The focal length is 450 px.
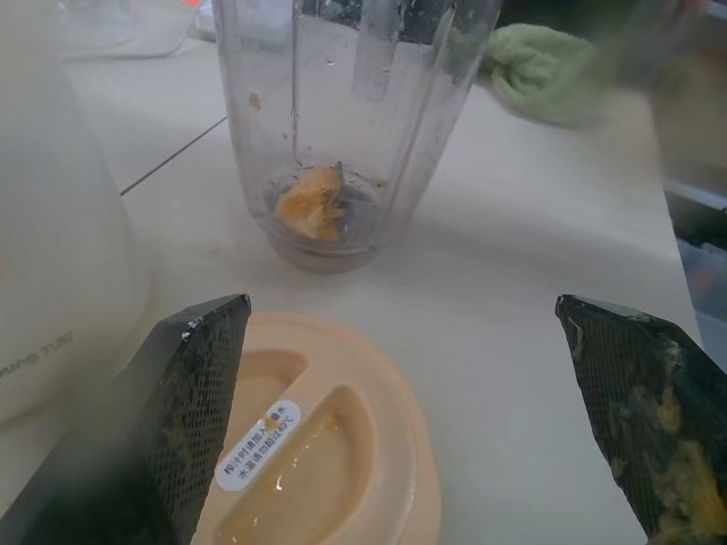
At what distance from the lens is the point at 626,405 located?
0.074m

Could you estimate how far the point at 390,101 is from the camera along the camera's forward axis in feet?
0.548

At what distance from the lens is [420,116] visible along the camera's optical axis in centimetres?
17.9

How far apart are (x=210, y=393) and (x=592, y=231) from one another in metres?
0.339

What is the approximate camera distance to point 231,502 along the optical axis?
0.140 m

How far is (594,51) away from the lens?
1.454ft

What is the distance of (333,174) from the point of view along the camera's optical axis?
19.5 cm

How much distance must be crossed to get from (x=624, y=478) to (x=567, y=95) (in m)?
0.489

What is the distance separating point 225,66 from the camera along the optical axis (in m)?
0.176

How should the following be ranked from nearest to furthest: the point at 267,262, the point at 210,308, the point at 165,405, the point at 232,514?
the point at 165,405 < the point at 210,308 < the point at 232,514 < the point at 267,262

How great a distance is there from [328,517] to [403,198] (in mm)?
145

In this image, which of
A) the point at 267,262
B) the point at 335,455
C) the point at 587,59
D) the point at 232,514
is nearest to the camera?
the point at 232,514

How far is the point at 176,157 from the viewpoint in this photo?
0.313 meters

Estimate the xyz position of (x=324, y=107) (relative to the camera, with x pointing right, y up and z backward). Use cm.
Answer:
(-1.4, 6.5, -16.8)

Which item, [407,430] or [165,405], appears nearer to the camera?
[165,405]

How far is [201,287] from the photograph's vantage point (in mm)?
235

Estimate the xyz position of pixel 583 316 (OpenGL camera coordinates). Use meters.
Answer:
(0.044, -0.008, -0.088)

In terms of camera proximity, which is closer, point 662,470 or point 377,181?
point 662,470

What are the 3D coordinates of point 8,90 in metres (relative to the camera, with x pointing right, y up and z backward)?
(-0.100, 0.053, -0.125)

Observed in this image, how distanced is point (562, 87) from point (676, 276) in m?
0.247

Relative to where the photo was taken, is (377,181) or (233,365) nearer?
(233,365)

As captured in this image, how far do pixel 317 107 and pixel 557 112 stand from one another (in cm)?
38.5

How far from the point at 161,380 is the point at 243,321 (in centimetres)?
3.8
